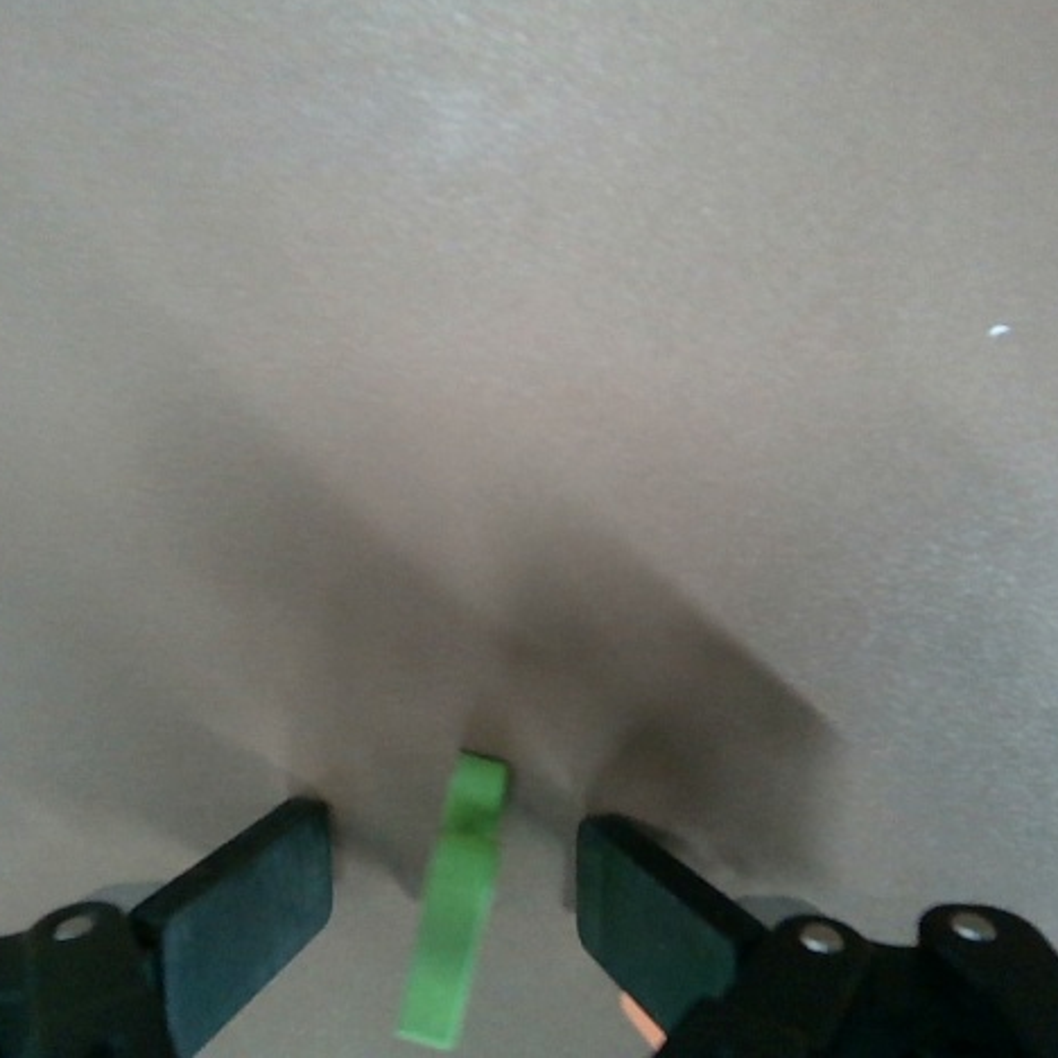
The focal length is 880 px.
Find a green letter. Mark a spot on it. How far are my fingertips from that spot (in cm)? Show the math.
Where the fingertips would meet: pixel (460, 856), depth ≈ 16.4 cm
Green letter: pixel (460, 909), depth ≈ 13.1 cm
Ahead = object depth - fingertip depth = 13.1 - 16.4 = -3.3 cm
Right of the fingertips ≈ 0.2 cm
Down from the fingertips ≈ -0.4 cm
Straight-line distance = √(ahead² + right² + down²) = √((-3.3)² + 0.2² + (-0.4)²) = 3.3 cm
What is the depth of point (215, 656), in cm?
14.1
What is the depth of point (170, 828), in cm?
14.9
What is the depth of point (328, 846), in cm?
15.0
